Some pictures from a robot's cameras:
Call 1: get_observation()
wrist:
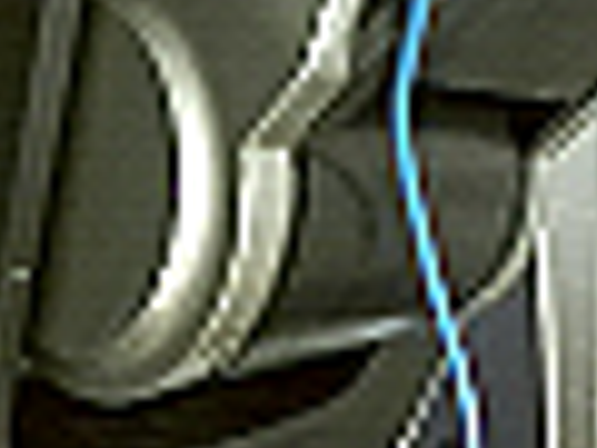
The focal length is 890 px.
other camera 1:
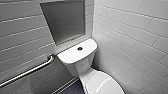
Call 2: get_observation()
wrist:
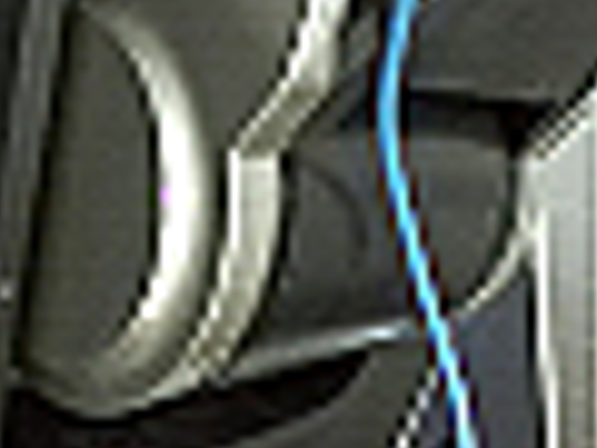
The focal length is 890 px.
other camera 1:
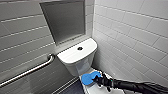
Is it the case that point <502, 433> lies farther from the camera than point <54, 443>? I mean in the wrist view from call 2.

Yes.

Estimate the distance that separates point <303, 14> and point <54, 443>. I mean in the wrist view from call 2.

About 18.1 centimeters.

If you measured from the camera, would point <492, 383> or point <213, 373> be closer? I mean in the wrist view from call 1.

The closer one is point <213, 373>.

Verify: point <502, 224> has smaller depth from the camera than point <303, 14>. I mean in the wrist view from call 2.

No.

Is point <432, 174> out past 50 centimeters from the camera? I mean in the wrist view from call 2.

No.

